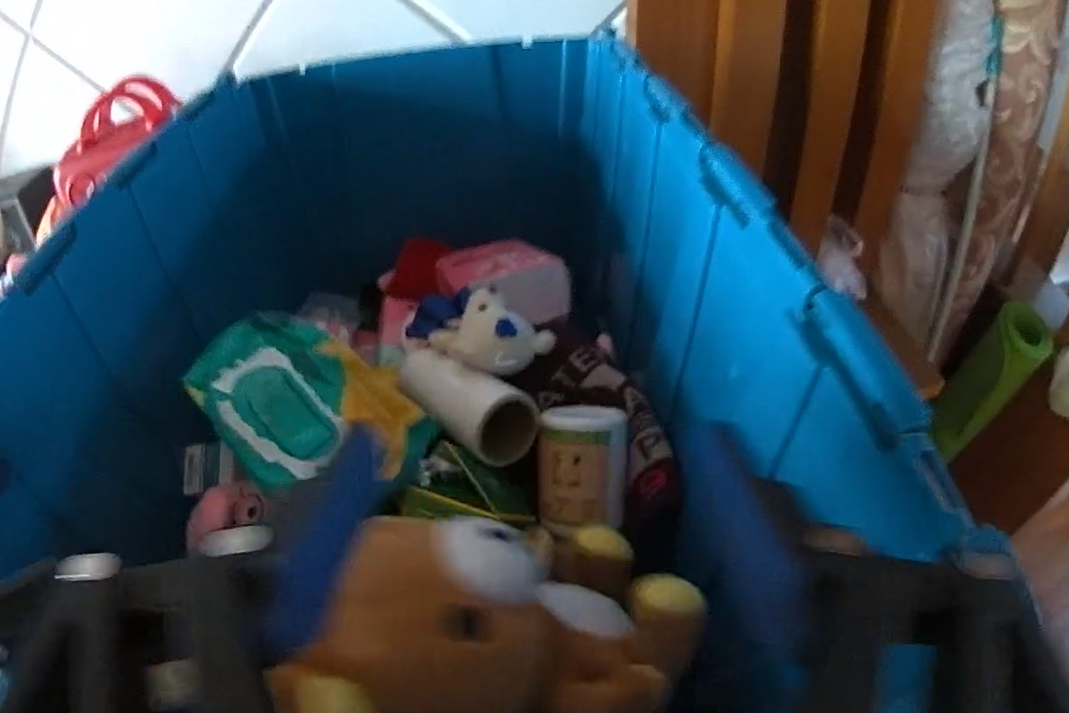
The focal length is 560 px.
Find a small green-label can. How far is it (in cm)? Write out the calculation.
Location: (582, 464)
Edges: (538, 466), (625, 466)
Span in the image = 625 - 538 = 87 px
Real span ~ 5.0 cm
Distance = focal length * real span / span in the image = 560 * 5.0 / 87 = 32.2 cm
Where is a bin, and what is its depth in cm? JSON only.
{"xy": [335, 170], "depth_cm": 55.8}
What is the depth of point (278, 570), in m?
0.07
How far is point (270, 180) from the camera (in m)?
0.54
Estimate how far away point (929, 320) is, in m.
0.92
